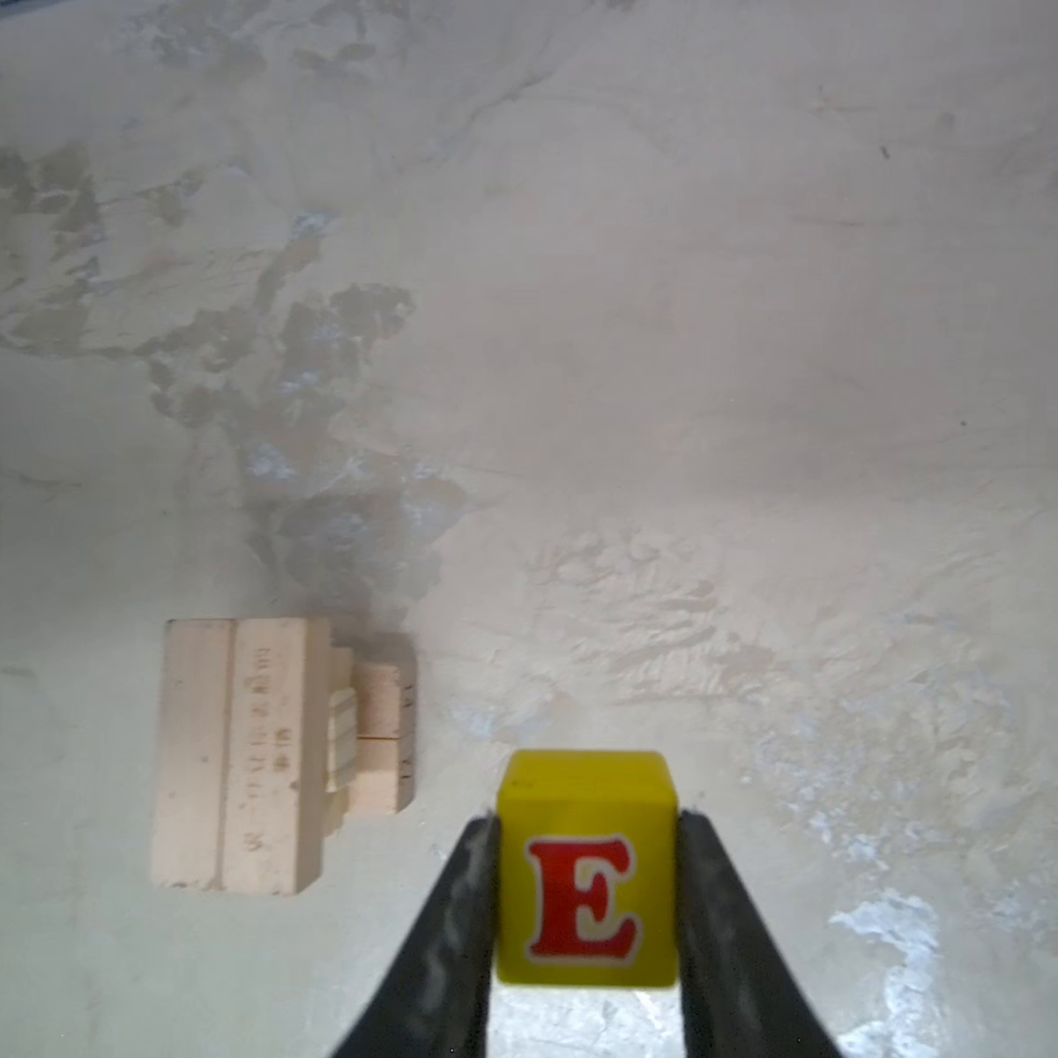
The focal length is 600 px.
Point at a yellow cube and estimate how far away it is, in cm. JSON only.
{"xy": [587, 923], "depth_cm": 7.2}
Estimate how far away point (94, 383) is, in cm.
27.5
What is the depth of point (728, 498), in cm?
22.2
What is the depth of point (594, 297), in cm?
24.0
